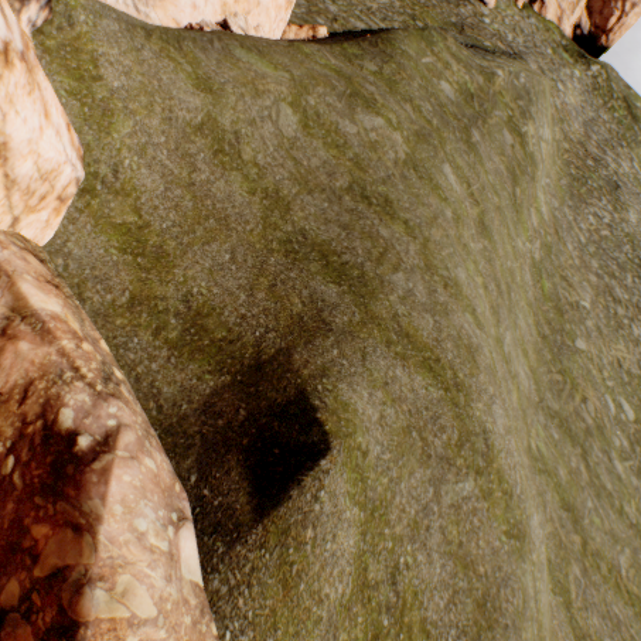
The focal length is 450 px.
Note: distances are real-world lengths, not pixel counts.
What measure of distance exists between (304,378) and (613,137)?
5740 cm

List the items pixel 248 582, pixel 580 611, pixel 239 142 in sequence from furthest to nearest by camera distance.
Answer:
pixel 580 611
pixel 239 142
pixel 248 582

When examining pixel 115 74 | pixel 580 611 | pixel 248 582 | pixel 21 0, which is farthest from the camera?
pixel 580 611

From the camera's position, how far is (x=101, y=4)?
30.1 ft

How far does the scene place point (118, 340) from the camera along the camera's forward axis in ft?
24.9

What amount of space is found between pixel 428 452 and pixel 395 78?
51.8 ft

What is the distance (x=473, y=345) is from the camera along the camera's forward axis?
38.0 ft

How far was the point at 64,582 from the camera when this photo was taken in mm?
4791

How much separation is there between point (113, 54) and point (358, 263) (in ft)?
23.9

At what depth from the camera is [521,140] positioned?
25.0 m

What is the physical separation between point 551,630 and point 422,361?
7.30 meters

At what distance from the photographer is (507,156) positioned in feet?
75.7

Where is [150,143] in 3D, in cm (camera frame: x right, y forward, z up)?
(-373, 928, 389)

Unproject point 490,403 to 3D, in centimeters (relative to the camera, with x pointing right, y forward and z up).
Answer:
(379, 1095, -182)

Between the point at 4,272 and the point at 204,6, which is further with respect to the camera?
the point at 204,6

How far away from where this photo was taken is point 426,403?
9.58 metres

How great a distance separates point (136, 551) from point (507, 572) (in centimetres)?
749

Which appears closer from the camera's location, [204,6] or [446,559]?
[446,559]

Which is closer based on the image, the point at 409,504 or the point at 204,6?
the point at 409,504

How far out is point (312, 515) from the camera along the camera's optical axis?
684cm

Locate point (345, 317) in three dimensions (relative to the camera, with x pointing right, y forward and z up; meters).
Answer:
(0.50, 9.75, 0.11)

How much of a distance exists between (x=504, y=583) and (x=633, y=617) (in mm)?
8689

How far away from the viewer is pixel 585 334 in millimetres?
24023
